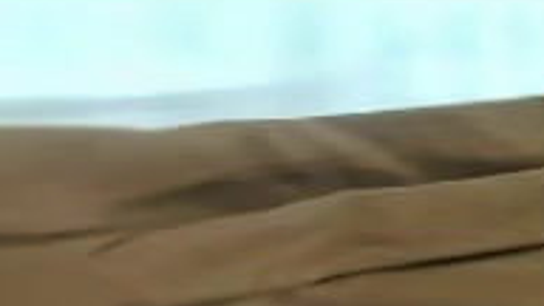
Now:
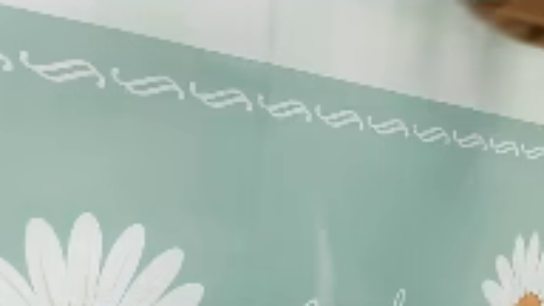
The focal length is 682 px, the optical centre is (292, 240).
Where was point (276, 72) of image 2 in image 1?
out of view
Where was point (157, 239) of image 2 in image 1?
out of view
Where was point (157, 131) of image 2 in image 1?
out of view
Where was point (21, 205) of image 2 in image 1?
out of view
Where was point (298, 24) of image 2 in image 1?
out of view
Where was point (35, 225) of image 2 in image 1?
out of view
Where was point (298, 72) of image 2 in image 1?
out of view
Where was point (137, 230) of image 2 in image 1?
out of view
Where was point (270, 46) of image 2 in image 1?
out of view
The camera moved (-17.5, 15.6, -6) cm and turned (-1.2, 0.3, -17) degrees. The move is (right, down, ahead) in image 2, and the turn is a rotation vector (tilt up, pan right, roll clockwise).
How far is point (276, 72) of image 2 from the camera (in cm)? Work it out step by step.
Match in image 1: out of view, so can't triangulate
Estimated depth ≈ 31.3 cm
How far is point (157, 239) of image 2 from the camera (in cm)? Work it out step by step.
Match in image 1: out of view, so can't triangulate
Estimated depth ≈ 28.6 cm
